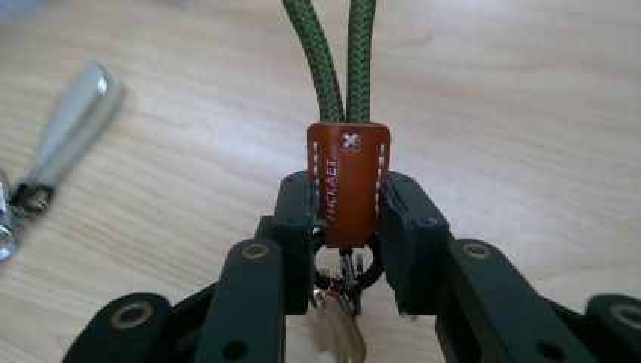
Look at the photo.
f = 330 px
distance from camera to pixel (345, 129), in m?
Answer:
about 0.087 m
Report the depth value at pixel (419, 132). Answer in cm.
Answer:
about 18.0 cm
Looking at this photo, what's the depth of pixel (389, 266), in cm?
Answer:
about 8.9 cm
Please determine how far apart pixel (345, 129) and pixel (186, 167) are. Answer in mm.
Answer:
about 126 mm
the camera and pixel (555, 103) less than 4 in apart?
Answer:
nope
